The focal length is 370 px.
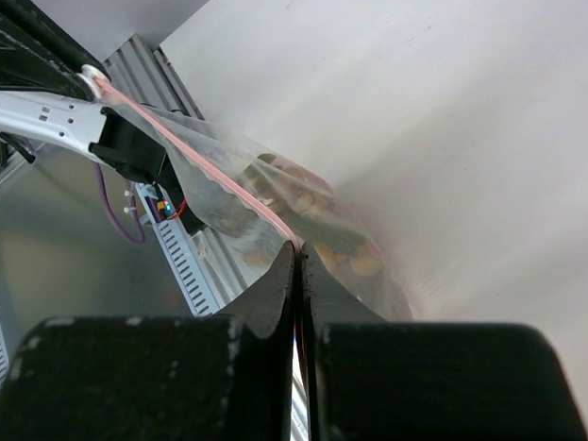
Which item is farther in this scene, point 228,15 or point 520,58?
point 228,15

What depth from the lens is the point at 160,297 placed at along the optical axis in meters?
0.548

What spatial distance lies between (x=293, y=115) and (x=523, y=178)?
0.310m

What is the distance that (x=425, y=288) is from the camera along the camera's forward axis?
424 mm

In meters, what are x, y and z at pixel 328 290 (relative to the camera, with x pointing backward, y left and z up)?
(-0.100, -0.009, -0.019)

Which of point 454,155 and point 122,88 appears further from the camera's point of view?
point 122,88

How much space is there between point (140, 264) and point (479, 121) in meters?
0.521

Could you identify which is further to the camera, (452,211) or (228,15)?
(228,15)

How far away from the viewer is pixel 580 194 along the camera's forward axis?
0.393 m

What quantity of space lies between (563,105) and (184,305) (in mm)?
547

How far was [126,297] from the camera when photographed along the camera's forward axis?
569 millimetres

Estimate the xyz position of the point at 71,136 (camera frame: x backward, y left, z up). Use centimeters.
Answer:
(-43.9, 26.5, 10.0)

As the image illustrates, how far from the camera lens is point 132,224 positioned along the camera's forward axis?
1.964ft

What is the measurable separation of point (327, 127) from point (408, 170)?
0.130 m

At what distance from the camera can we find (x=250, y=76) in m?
0.583

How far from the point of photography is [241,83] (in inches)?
23.10

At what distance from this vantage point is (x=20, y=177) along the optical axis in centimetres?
71.5

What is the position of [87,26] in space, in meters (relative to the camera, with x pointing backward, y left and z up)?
(-0.626, 0.349, 0.327)

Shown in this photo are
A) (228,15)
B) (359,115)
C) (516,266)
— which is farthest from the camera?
(228,15)

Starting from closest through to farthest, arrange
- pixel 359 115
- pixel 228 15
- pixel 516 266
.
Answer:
pixel 516 266, pixel 359 115, pixel 228 15

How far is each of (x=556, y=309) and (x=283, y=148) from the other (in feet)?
1.257

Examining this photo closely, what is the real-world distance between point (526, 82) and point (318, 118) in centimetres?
26.1

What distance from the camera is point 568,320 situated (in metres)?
0.370
